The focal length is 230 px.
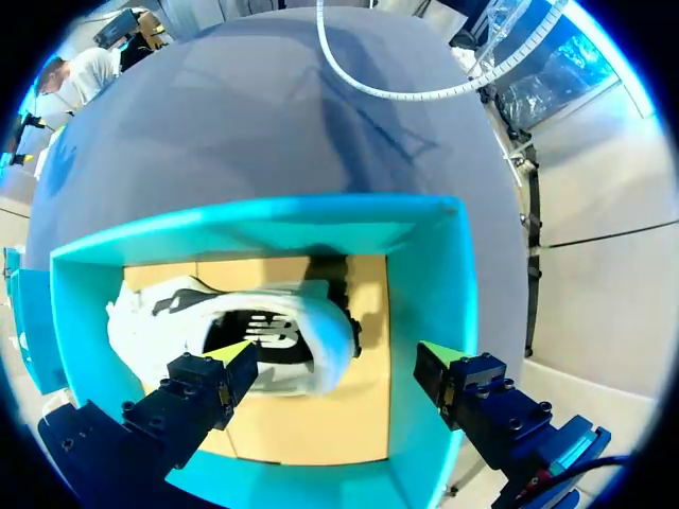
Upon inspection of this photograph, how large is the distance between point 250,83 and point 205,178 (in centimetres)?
17.7

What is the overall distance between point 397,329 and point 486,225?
0.616 feet

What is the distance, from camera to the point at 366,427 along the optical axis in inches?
8.53

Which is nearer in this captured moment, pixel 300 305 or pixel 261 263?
pixel 300 305

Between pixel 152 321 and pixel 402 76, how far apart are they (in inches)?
18.24

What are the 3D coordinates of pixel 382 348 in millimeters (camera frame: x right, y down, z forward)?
(48, 97, 228)

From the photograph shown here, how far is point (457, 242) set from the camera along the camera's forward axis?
102 millimetres

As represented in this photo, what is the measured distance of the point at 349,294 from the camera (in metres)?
0.23

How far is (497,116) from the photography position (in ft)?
3.95

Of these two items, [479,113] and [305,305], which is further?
[479,113]

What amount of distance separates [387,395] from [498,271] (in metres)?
0.21

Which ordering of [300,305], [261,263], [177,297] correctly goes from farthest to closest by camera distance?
1. [261,263]
2. [177,297]
3. [300,305]

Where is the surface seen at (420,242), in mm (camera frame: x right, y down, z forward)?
(58, -12, 149)

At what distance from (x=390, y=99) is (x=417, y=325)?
302 millimetres

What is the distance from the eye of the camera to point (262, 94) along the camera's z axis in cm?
24.8

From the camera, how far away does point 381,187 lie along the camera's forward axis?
0.24 meters

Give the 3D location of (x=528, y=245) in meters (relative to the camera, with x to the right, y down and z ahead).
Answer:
(1.301, -0.096, 1.118)

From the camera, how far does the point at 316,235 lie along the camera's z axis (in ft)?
0.47

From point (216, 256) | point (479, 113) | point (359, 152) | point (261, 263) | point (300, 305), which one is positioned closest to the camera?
point (300, 305)

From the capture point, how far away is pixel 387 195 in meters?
0.10

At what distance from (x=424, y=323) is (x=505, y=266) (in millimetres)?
205

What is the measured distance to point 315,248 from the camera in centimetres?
18.8

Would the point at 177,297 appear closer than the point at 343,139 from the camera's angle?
Yes
